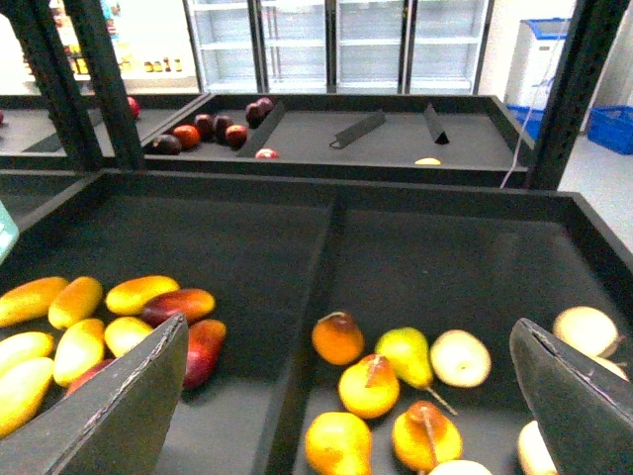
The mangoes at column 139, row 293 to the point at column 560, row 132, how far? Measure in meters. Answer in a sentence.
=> The distance of the mangoes at column 139, row 293 from the point at column 560, row 132 is about 0.888 metres.
